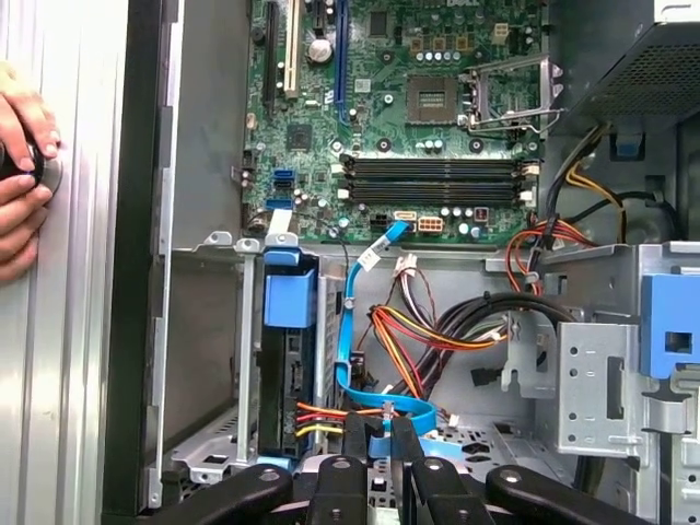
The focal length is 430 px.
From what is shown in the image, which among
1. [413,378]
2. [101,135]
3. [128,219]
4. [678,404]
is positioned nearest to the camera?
[678,404]

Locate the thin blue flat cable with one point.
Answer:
(347, 326)

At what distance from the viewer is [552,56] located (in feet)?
1.113

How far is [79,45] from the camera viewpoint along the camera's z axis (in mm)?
414

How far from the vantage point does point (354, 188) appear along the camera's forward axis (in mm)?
353

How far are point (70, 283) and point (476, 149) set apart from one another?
0.389 metres

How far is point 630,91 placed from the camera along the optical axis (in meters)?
0.271

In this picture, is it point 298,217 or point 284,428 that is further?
point 298,217

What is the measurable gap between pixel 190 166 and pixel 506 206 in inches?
9.43

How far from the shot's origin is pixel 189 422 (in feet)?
0.919

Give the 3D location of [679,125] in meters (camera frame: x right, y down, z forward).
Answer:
(0.261, -0.113, 0.339)

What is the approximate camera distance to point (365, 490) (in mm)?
100

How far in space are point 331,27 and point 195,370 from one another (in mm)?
299

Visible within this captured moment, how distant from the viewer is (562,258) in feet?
0.900

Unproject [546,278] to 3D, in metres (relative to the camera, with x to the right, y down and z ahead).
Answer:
(0.153, 0.008, 0.337)

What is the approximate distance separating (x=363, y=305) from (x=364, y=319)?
0.012 metres

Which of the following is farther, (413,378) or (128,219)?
(413,378)

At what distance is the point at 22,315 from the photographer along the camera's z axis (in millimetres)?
412
